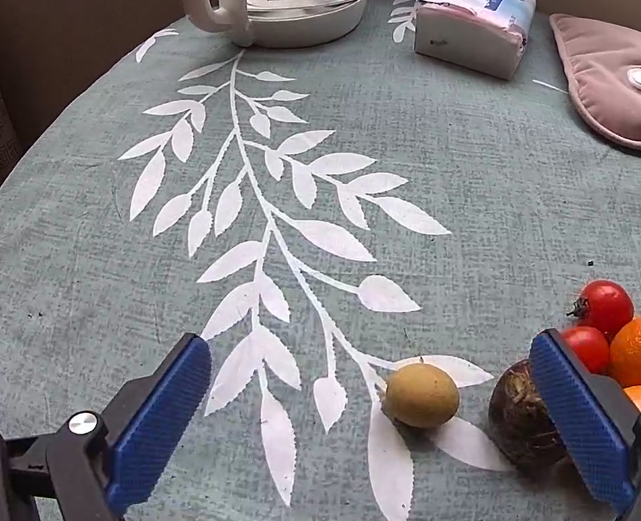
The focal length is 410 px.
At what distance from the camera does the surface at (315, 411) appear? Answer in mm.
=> 160
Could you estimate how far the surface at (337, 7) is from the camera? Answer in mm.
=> 328
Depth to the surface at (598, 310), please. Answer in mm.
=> 154
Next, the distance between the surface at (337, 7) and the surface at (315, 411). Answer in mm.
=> 337
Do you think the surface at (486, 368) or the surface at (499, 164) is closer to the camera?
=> surface at (486, 368)
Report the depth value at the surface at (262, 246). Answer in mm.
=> 208
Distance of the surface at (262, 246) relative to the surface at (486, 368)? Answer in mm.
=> 122
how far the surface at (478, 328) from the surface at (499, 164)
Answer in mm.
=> 115
